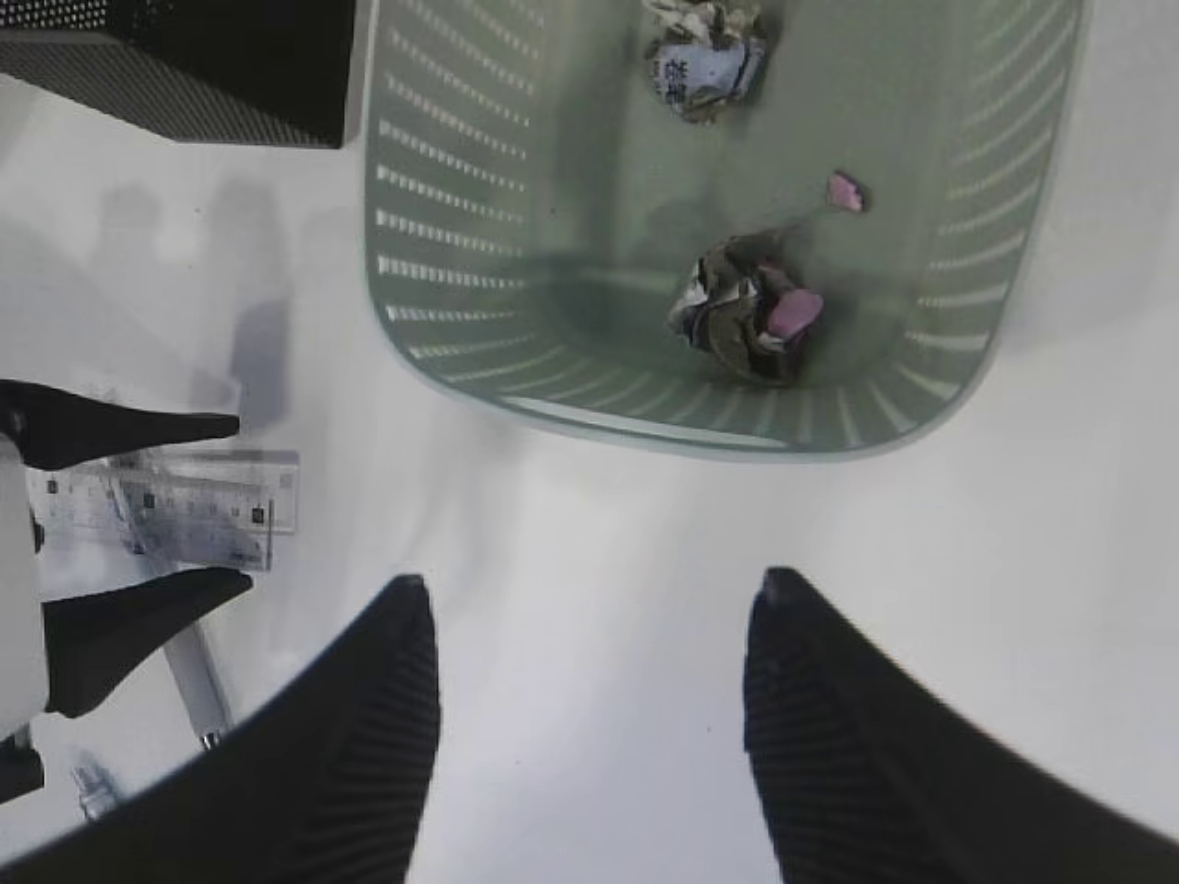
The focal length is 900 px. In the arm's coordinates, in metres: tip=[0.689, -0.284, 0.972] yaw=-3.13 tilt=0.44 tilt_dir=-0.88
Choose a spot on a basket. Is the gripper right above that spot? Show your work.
Basket: at (542, 203)
Spot straight below the gripper: (727, 440)
Error right in the image ≈ -0.062 m
Error up in the image ≈ 0.077 m
Image right, in the arm's axes = (cos(yaw), sin(yaw)) = (cos(-3.13), sin(-3.13)) = (-1.000, -0.012)
Image up, in the arm's axes = (-sin(yaw), cos(yaw)) = (0.012, -1.000)
Move = error right × image right + error up × image up = -0.062 × (-1.000, -0.012) + 0.077 × (0.012, -1.000) = (0.063, -0.076) m
Goal = tip + move = (0.689, -0.284) + (0.063, -0.076) = (0.752, -0.360) m
Length of the move = √(0.063² + (-0.076)²) = 0.099 m
Lined up (within 0.02 m)? 0.099 ≥ 0.02, so no
